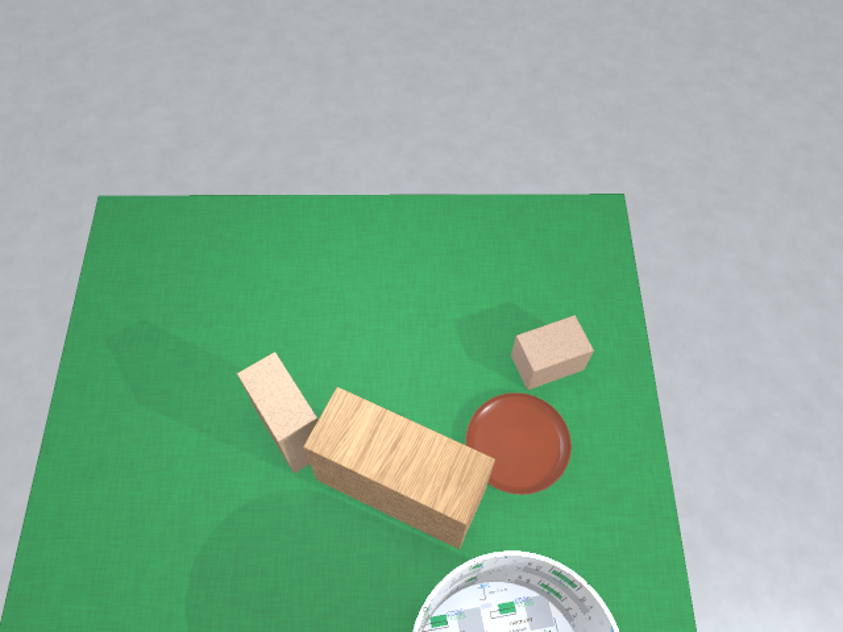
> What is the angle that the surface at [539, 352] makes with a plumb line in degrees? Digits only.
90
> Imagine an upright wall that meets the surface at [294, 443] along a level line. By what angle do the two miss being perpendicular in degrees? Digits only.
90
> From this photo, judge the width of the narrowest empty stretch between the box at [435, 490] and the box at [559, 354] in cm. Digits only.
17.0
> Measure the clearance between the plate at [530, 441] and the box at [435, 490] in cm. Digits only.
0.7
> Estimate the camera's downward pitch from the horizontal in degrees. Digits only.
62
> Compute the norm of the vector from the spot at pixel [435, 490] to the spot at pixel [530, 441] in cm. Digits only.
23.8
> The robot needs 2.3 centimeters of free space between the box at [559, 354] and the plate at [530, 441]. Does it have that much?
no
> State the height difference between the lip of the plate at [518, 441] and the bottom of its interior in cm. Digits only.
1.2
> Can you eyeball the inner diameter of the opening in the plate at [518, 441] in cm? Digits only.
15.2
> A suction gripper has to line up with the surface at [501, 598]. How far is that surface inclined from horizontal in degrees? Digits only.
0
